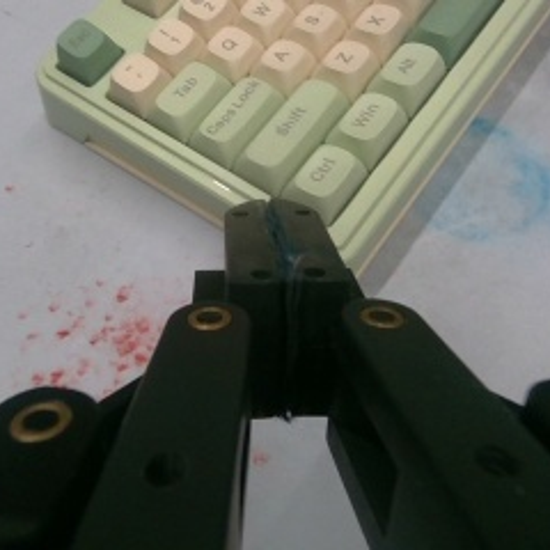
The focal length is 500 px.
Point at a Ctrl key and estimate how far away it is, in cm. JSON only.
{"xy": [88, 49], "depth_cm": 17.5}
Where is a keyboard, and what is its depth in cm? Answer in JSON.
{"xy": [303, 101], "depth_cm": 15.8}
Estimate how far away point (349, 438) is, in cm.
8.1
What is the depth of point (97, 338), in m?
0.17
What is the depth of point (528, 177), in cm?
16.6
